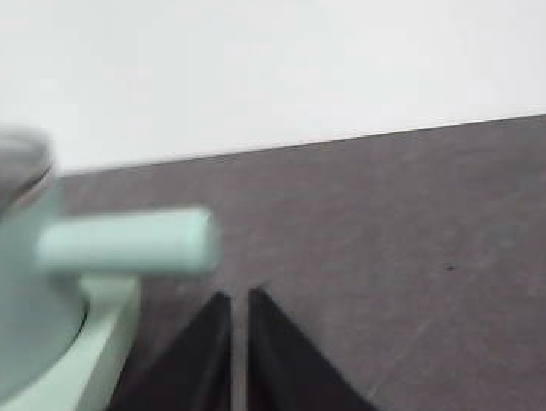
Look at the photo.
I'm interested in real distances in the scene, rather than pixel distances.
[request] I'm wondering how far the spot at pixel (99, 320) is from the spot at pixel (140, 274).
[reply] 6.7 cm
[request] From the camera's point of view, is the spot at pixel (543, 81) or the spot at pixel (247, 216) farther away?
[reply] the spot at pixel (543, 81)
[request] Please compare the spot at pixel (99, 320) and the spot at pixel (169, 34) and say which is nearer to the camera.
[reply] the spot at pixel (99, 320)
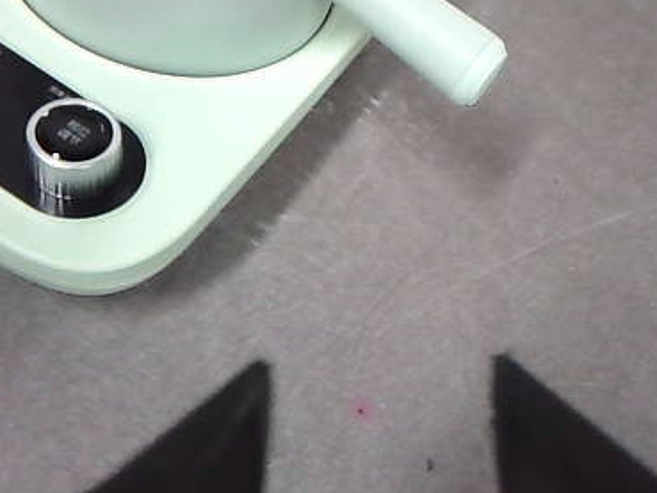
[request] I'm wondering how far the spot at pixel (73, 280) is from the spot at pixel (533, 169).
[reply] 26.0 cm
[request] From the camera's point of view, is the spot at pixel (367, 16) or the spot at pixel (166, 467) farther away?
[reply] the spot at pixel (367, 16)
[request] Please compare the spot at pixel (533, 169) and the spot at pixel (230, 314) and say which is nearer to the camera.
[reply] the spot at pixel (230, 314)
